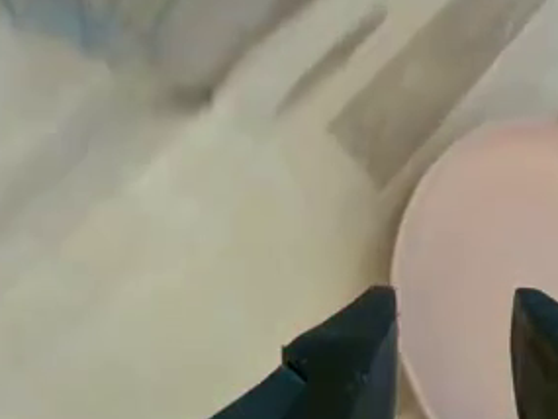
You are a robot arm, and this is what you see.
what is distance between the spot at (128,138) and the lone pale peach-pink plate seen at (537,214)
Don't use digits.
Nine inches.

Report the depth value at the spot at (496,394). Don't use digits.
Twelve inches.

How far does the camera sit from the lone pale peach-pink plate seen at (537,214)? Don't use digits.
Fourteen inches.

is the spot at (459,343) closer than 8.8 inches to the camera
Nope.

